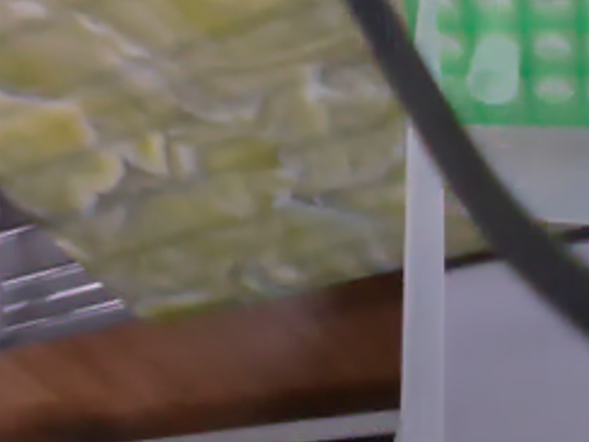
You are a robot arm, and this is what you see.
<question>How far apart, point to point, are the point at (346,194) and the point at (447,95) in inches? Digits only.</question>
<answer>10.1</answer>
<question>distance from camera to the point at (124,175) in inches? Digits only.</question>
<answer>24.9</answer>
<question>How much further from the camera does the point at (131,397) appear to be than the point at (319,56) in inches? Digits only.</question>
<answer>78.5</answer>
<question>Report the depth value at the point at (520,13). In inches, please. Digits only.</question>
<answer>12.4</answer>
